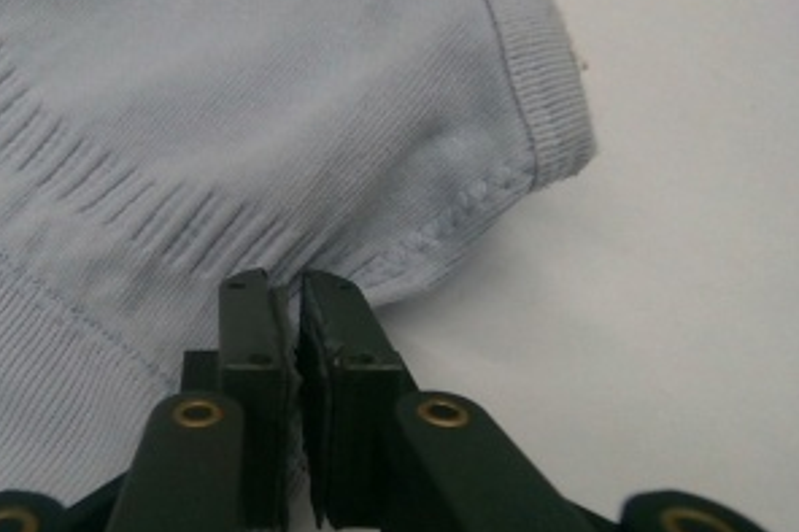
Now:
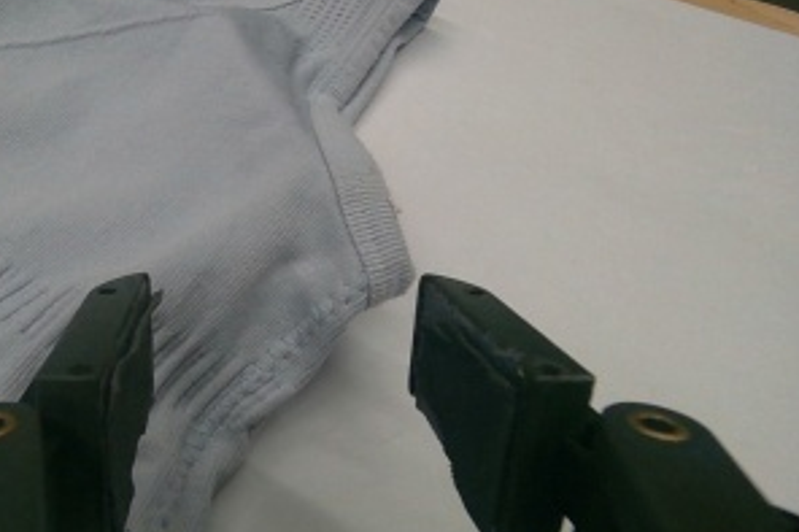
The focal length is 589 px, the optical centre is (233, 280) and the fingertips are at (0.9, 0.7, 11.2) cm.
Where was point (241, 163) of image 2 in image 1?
[373, 5]
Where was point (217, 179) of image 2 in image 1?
[343, 29]
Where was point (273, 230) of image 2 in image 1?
[418, 100]
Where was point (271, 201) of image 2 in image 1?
[415, 60]
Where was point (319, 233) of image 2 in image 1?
[474, 100]
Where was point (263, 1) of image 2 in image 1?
out of view
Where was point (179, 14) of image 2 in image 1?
out of view
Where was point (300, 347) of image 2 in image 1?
[441, 239]
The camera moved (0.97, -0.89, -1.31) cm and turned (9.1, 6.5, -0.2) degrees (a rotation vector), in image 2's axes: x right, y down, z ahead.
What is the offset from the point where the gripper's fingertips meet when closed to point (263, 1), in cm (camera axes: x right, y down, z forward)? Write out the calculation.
In image 1: out of view, so can't triangulate
Depth ~ 24.0 cm
Right of the camera = (x - centre x) * depth / focal length = (263 - 233) * 24.0 / 589 = 1.2 cm
Down from the camera = (y - centre y) * depth / focal length = (1 - 280) * 24.0 / 589 = -11.4 cm
From the fingertips = (right, down, depth) - fingertips = (1.2, -11.4, 24.0) - (0.9, 0.7, 11.2) = (0.3, -12.1, 12.8) cm
Between the fingers? no
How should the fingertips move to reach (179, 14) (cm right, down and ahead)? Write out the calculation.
In image 1: out of view, so can't triangulate
Depth ~ 22.5 cm
Right of the camera = (x - centre x) * depth / focal length = (179 - 233) * 22.5 / 589 = -2.1 cm
Down from the camera = (y - centre y) * depth / focal length = (14 - 280) * 22.5 / 589 = -10.2 cm
From the fingertips = (right, down, depth) - fingertips = (-2.1, -10.2, 22.5) - (0.9, 0.7, 11.2) = (-3.0, -10.9, 11.3) cm
Between the fingers? no
